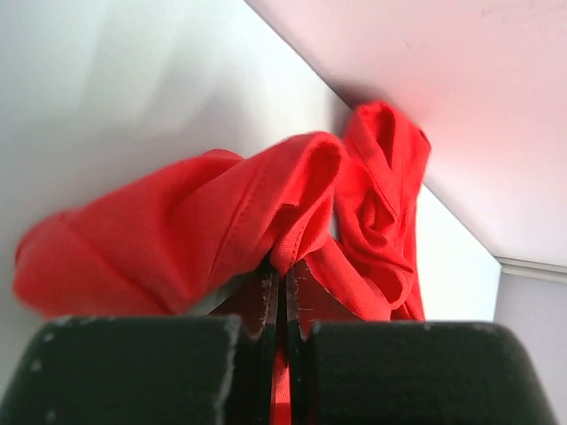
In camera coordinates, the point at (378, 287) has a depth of 188 mm.
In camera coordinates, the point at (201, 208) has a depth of 106 mm.
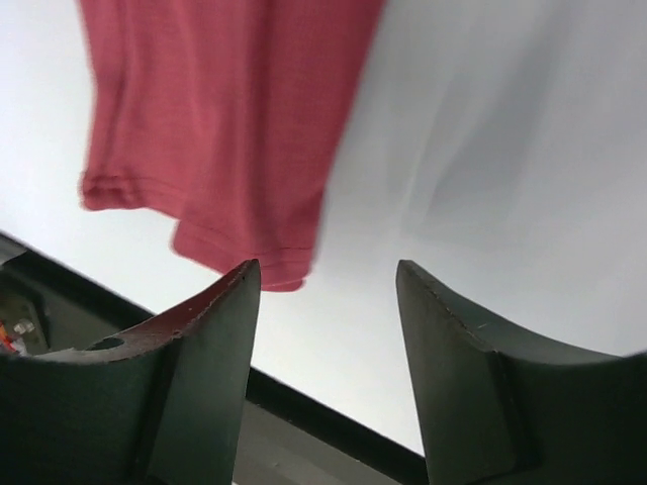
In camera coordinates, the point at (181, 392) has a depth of 69 mm.
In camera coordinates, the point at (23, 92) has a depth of 229 mm.
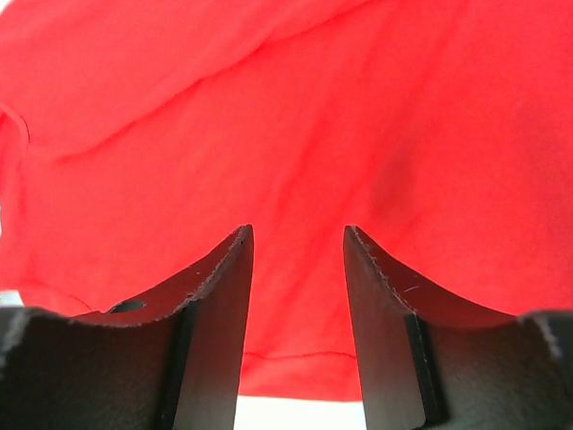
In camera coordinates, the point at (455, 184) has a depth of 220 mm.
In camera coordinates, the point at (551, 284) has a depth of 203 mm.
